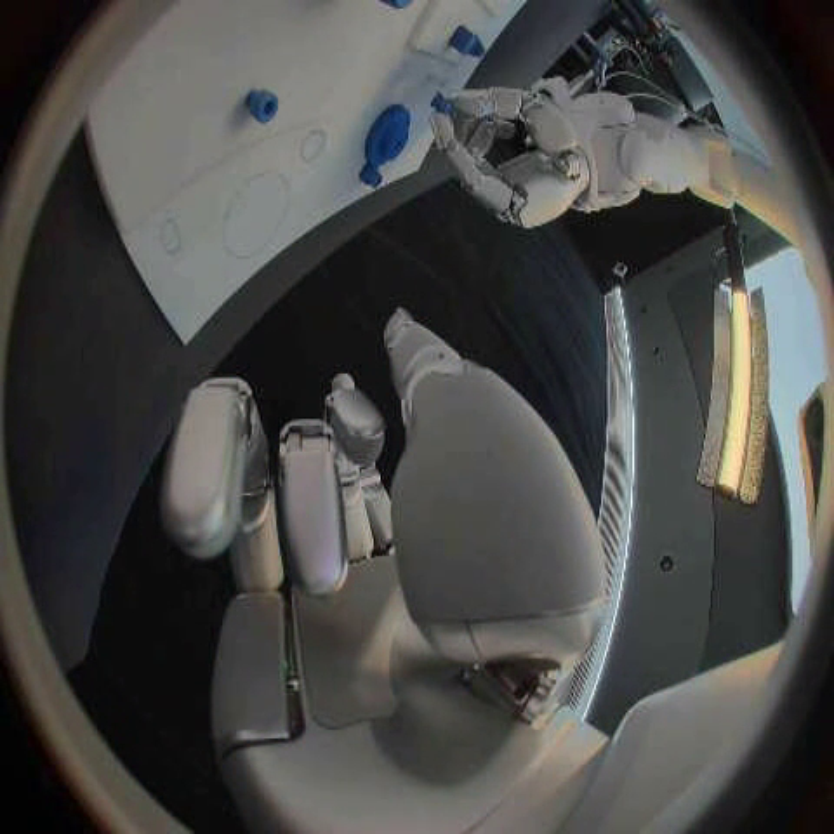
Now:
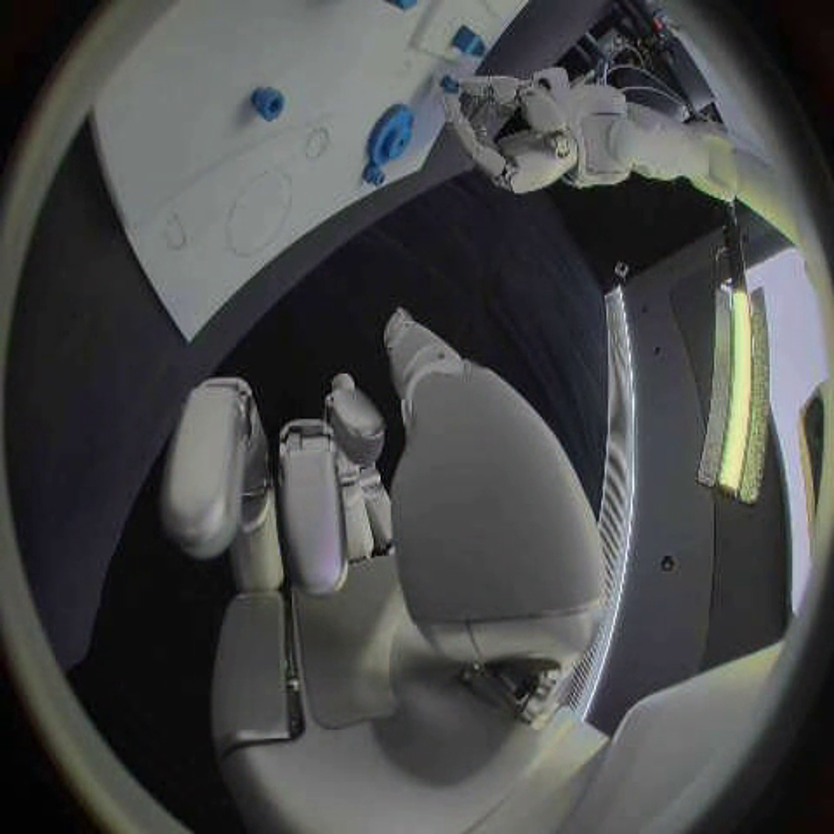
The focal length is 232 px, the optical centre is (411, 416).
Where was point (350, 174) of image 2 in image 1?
[348, 175]
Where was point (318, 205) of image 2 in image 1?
[317, 206]
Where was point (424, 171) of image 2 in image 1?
[423, 171]
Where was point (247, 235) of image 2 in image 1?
[245, 236]
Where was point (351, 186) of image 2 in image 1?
[350, 187]
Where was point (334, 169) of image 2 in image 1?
[333, 170]
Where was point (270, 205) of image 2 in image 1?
[268, 207]
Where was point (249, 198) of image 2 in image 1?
[247, 200]
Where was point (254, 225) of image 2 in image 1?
[252, 226]
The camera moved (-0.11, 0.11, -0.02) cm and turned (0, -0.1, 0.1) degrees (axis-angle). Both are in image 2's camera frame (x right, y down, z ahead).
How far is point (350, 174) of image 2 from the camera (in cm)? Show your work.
Match in image 1: (348, 175)
Lens distortion: too large to triangulate
Depth ≈ 19.0 cm
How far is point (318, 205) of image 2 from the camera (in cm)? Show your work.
Match in image 1: (317, 206)
Lens distortion: too large to triangulate
Depth ≈ 19.0 cm
